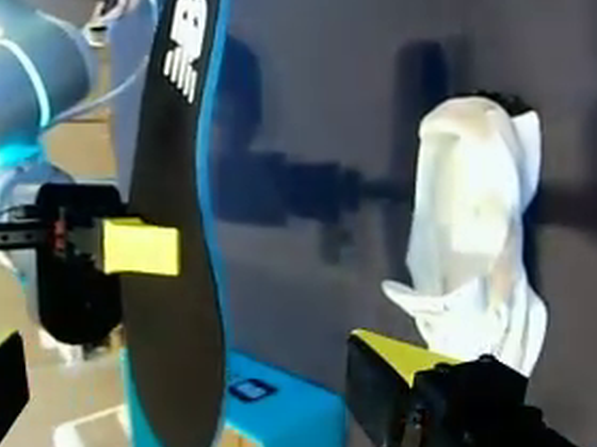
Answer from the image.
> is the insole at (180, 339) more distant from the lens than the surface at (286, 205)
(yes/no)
no
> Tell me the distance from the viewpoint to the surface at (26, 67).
about 35.2 cm
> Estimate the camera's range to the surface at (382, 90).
about 46.5 cm
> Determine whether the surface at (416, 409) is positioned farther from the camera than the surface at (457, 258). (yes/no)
no
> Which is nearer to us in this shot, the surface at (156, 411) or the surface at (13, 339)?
the surface at (13, 339)
